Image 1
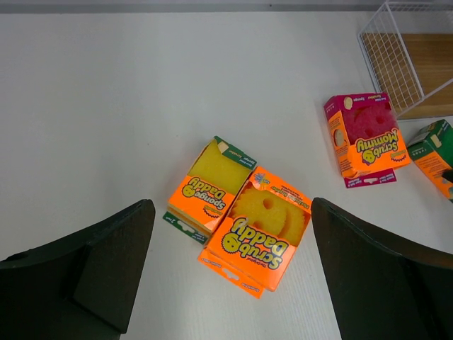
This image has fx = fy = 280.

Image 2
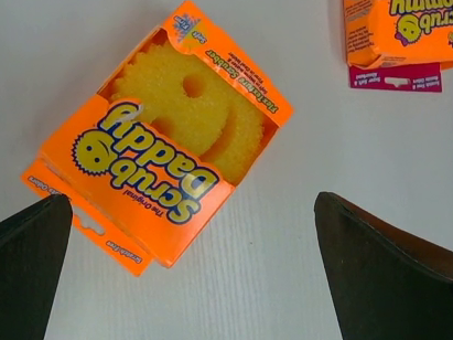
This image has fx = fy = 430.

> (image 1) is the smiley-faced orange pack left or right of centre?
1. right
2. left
1
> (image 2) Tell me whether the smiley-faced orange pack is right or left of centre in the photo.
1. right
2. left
2
